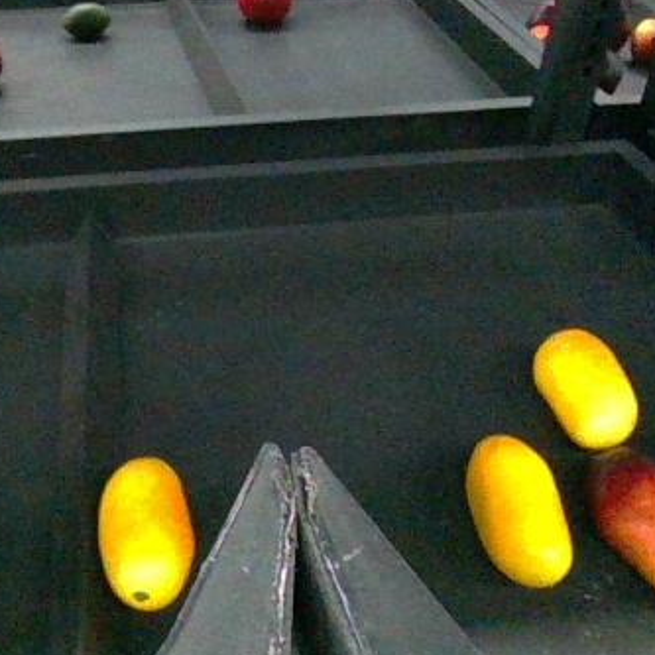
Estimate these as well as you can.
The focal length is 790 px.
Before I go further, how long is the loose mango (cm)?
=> 10.5
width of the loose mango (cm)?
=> 6.3
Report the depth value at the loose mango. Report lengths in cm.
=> 51.1
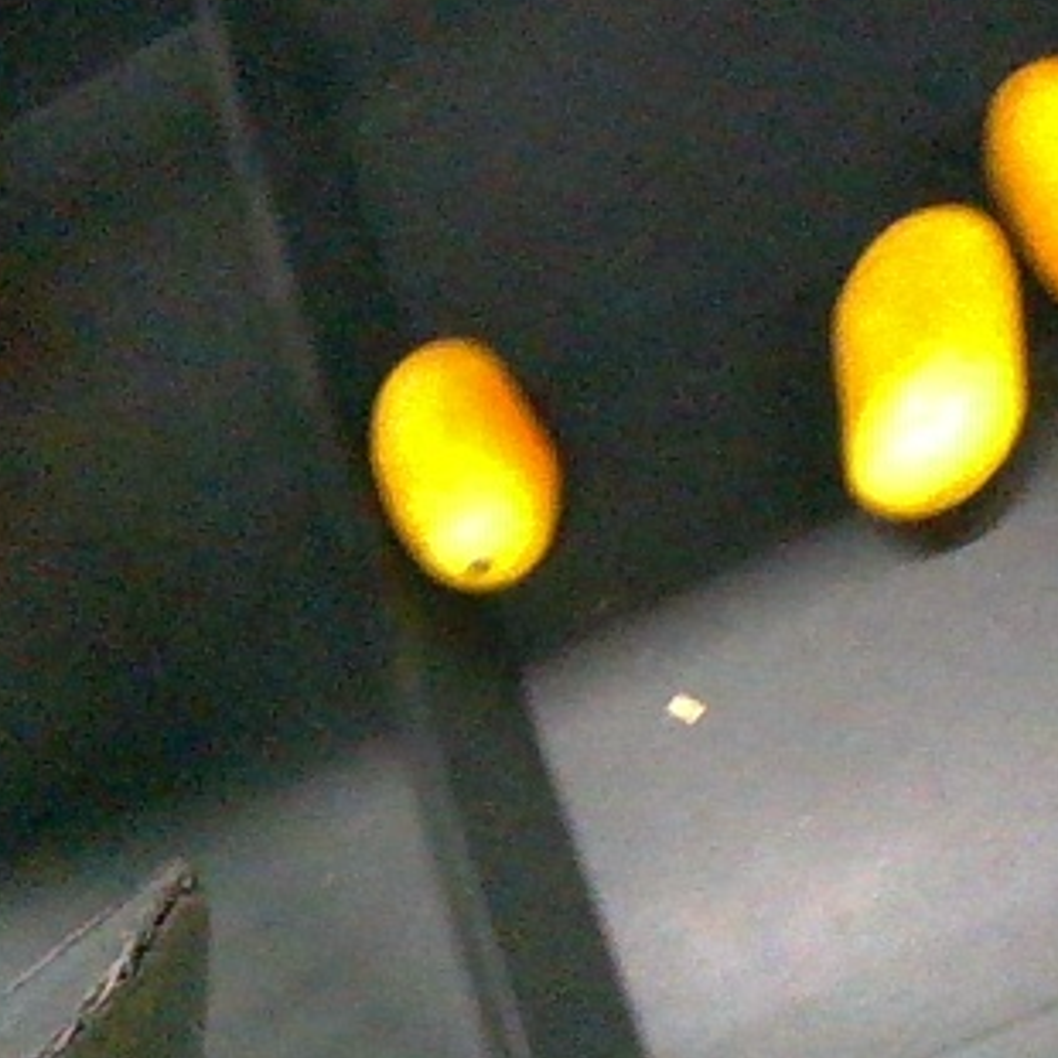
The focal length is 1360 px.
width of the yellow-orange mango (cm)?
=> 7.1
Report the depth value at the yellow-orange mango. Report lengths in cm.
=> 51.3
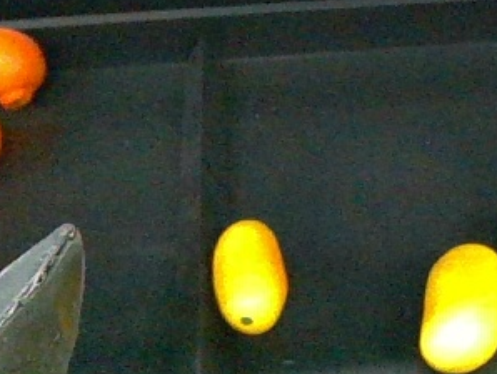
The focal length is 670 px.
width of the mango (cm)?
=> 6.4
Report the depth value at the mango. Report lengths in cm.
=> 55.6
